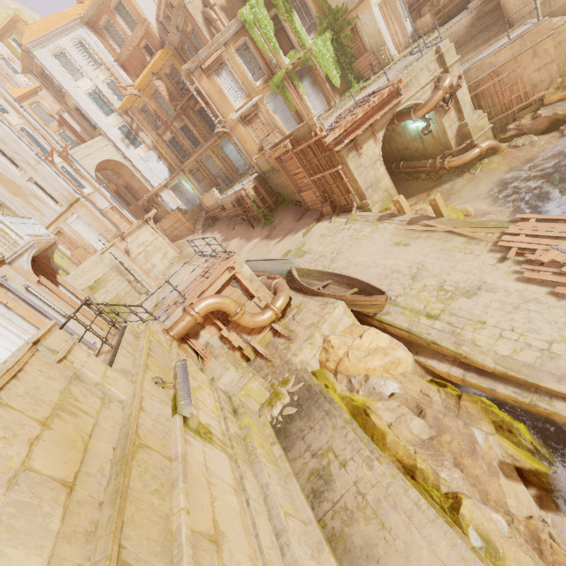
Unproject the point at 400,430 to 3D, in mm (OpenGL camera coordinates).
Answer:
(2905, -3650, -7016)

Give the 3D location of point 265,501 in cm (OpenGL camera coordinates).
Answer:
(-30, -386, -499)

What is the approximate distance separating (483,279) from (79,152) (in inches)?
1413

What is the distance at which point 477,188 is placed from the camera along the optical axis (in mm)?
15164

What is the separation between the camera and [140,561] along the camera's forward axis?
2.54 meters

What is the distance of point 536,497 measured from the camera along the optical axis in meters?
5.89

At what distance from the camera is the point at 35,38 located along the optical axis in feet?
87.0

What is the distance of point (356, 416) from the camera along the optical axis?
7859mm

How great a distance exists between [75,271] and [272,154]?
19.5m

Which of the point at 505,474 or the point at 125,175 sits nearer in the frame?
the point at 505,474

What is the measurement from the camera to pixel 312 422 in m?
7.16

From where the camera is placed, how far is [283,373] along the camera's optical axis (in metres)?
9.20

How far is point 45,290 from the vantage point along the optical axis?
1044 cm

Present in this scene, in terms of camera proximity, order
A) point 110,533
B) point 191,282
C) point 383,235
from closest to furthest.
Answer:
point 110,533 < point 191,282 < point 383,235

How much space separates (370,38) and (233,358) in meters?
25.2

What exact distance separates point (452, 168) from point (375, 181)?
17.8 ft

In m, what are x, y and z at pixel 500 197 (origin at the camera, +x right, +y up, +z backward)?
(10.78, 4.22, -13.99)

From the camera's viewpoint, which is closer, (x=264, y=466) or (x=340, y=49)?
(x=264, y=466)

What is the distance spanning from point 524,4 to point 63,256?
38.6m

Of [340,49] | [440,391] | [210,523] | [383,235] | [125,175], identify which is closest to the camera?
[210,523]

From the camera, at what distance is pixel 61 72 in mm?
28062

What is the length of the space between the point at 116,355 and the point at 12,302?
7310 mm

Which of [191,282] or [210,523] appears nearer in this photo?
[210,523]
